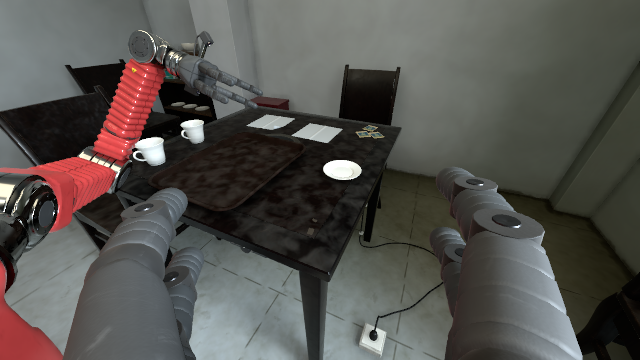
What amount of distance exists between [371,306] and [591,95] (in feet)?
6.213

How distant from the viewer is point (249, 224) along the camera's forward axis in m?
0.605

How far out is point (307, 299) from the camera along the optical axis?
67.0 centimetres

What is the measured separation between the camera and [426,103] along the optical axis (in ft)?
6.214

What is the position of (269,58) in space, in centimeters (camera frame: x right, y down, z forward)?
(-46.2, -111.1, 219.4)

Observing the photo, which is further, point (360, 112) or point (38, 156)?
point (360, 112)

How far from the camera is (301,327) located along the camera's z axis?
1115 mm

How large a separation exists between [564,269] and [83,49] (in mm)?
3895

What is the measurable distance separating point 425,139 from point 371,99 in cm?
59.1

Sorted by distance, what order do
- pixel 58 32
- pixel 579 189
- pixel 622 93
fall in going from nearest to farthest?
pixel 622 93 < pixel 579 189 < pixel 58 32

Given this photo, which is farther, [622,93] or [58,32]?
[58,32]

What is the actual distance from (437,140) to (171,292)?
2.203 meters

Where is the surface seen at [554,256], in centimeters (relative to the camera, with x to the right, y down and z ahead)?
(142.1, 46.4, 145.3)

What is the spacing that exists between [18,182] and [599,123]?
8.377 feet

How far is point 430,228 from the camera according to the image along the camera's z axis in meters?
1.651

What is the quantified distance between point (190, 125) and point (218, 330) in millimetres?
931

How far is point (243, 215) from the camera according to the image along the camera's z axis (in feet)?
2.073

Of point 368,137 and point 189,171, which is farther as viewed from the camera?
point 368,137

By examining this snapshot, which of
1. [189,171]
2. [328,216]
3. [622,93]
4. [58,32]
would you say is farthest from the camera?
[58,32]

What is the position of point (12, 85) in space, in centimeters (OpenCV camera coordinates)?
(-228.3, -70.2, 178.1)

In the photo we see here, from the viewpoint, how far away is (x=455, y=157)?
2.020 meters

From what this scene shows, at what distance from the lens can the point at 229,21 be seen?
6.239ft

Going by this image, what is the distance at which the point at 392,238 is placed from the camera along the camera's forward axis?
1574 millimetres
